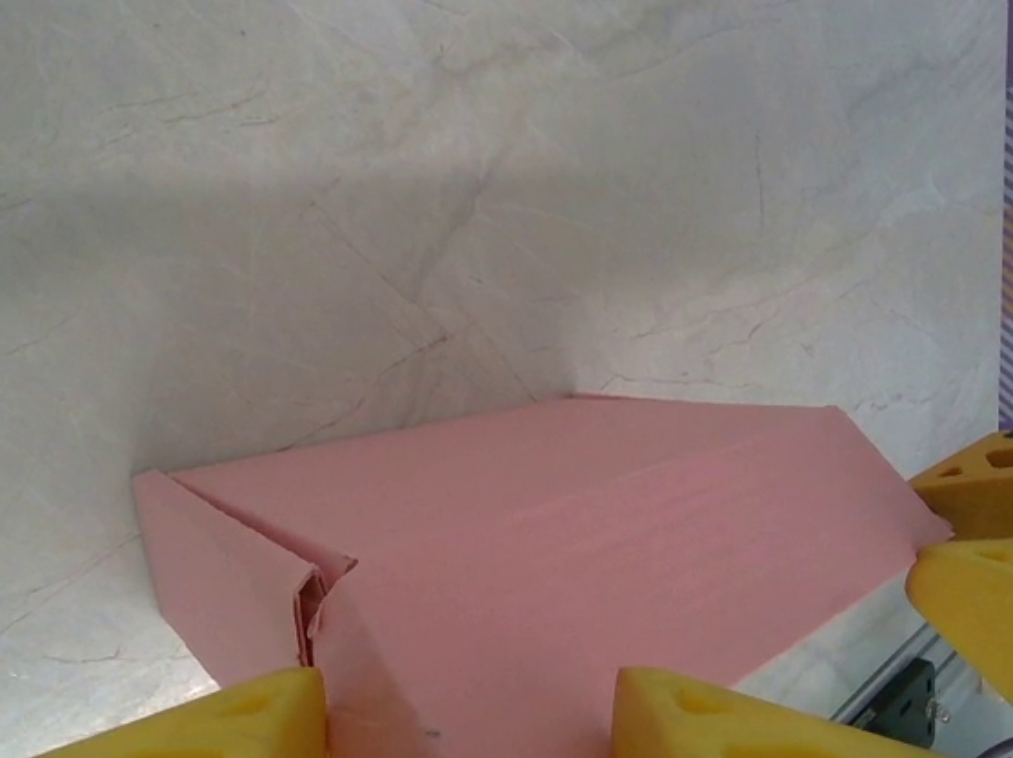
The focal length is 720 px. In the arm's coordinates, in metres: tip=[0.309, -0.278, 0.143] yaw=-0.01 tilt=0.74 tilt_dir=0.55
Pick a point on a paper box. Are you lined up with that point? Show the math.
Paper box: at (468, 571)
Where the gripper would land if lowered straight down: (470, 706)
Gap right in the picture: about 0.011 m
Gap up in the picture: about 0.013 m
Picture right, in the arm's axes = (cos(yaw), sin(yaw)) = (cos(-0.01), sin(-0.01)) = (1.000, -0.010)
Picture up, in the arm's axes = (-sin(yaw), cos(yaw)) = (0.010, 1.000)
Move = gap right * picture right + gap up * picture up = 0.011 * (1.000, -0.010) + 0.013 * (0.010, 1.000) = (0.011, 0.013) m
New position = tip + move = (0.309, -0.278) + (0.011, 0.013) = (0.320, -0.265) m
Distance to move = sqrt(0.011^2 + 0.013^2) = 0.017 m
Lined up (within 0.02 m)? 0.017 < 0.02, so yes
